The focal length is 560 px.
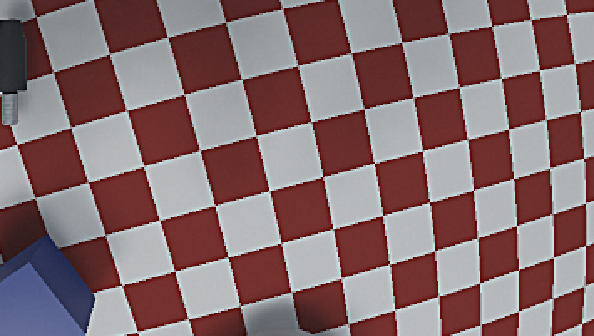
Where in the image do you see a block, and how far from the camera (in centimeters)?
[31, 306], 14.7 centimeters

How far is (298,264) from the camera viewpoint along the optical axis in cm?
19.5

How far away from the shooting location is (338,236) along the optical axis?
0.645 feet

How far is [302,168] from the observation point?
0.619 feet

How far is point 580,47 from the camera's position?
0.679ft

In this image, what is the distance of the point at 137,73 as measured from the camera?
17.1cm

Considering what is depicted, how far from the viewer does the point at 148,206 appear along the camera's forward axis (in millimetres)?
179

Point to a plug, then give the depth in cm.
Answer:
(9,67), 15.1 cm
